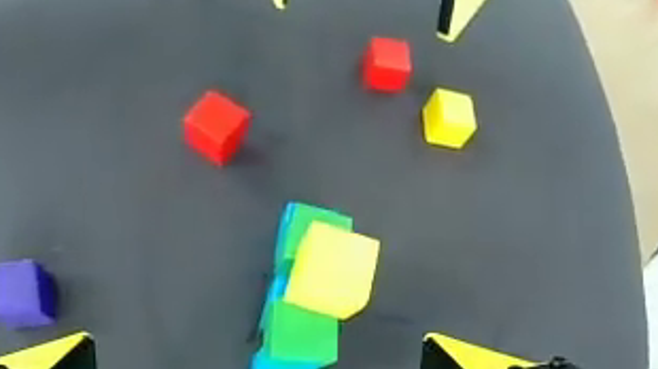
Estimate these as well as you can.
- In a 1x2 grid whose cells are indexed by increasing x, which cell contains the red cube at (x=215, y=124), column 1 or column 0?
- column 0
- Suppose the purple cube at (x=22, y=293) is rotated so it points at the red cube at (x=215, y=124). Does it then point right or left in the camera's view?
- right
- If the two vertical halves of the frame changed places, would the purple cube at (x=22, y=293) be found to the right of the centre line?
- yes
- If this were one lens of a stereo pair, which would show the larger disparity between left and right images: the red cube at (x=215, y=124) or the yellow cube at (x=334, y=264)?
- the yellow cube
